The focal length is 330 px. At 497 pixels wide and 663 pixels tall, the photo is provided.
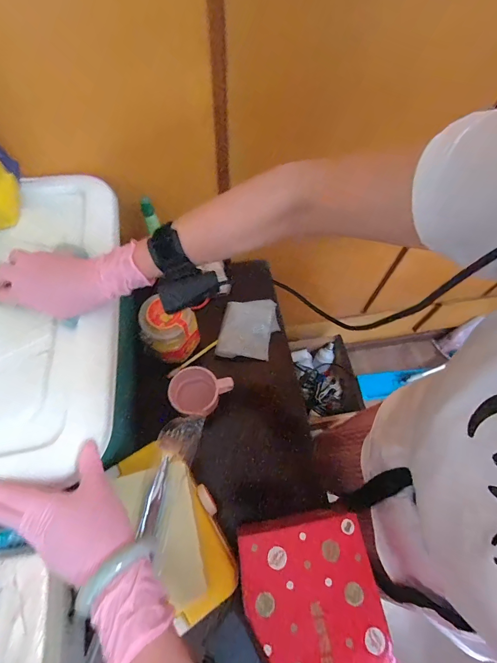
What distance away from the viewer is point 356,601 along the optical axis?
0.36 meters

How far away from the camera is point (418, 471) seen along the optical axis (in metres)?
0.31

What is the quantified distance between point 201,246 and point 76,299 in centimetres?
17.4

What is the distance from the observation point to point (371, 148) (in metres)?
0.48

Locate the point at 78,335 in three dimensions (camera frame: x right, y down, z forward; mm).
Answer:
(-211, 4, 406)

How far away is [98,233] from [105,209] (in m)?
0.04

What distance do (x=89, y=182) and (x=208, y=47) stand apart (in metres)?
0.26

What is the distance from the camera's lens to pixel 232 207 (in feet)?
1.13

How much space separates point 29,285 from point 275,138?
0.42 meters

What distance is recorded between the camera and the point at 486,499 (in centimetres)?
23.4

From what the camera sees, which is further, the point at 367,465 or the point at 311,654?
the point at 367,465

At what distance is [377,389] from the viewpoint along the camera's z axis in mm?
1444

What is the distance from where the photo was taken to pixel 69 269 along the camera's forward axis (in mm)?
412

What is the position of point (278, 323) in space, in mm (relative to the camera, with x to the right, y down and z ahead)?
(67, -18, 739)

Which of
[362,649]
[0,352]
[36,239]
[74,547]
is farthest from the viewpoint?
[36,239]

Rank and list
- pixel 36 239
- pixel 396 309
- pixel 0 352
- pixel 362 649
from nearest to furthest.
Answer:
pixel 362 649, pixel 0 352, pixel 36 239, pixel 396 309

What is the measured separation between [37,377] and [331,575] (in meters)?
0.41

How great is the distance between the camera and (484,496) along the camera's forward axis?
9.29 inches

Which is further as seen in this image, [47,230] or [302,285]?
[302,285]

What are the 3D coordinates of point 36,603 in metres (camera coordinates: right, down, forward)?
(-0.256, 0.327, 0.396)

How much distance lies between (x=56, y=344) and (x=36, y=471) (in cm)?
14.6

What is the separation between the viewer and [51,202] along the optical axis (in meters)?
0.51
